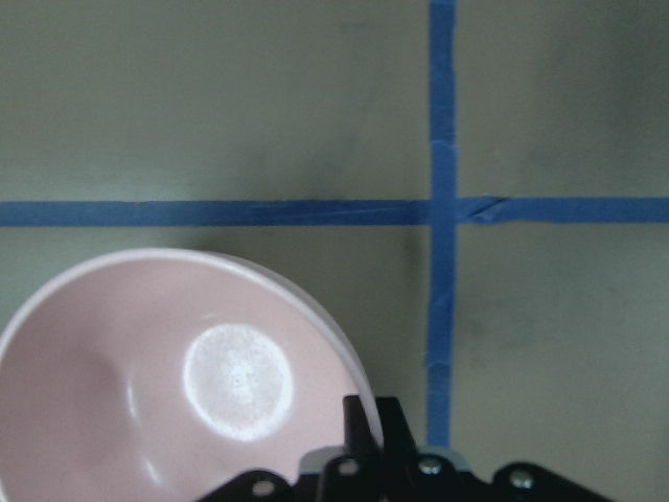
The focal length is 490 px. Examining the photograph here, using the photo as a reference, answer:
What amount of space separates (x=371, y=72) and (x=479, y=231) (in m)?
0.07

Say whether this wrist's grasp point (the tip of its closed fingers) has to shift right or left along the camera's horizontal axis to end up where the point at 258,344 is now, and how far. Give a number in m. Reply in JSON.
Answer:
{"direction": "left", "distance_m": 0.041}

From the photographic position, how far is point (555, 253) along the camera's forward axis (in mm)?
188

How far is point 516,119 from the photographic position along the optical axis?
18.1cm

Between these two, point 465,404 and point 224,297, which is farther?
point 465,404

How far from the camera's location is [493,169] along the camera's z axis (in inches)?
7.23

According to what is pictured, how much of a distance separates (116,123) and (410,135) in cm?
11.1

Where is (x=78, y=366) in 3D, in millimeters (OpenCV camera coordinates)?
(-86, 38, 162)

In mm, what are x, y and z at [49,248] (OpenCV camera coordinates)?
(-113, -2, 191)

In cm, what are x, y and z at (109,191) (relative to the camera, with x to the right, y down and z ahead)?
(-8.8, -2.4, 18.7)

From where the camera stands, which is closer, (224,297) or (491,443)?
(224,297)

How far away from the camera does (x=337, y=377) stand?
17.3 cm

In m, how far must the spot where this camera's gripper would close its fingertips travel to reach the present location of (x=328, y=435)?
0.02

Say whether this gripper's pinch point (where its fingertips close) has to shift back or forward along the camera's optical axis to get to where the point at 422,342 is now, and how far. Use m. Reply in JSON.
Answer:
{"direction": "forward", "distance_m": 0.034}

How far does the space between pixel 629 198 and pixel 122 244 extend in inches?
7.74

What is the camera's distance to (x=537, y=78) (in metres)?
0.18

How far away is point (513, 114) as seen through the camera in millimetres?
181

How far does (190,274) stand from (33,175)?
3.10 inches

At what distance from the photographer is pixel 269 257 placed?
0.19 m

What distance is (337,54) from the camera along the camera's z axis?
17.9 cm

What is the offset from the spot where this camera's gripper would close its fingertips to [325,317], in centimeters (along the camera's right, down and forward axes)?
(-1.6, -3.6, 0.6)

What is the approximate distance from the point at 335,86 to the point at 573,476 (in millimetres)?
186

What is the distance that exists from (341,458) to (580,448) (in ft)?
0.44

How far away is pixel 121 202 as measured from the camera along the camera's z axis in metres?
0.19
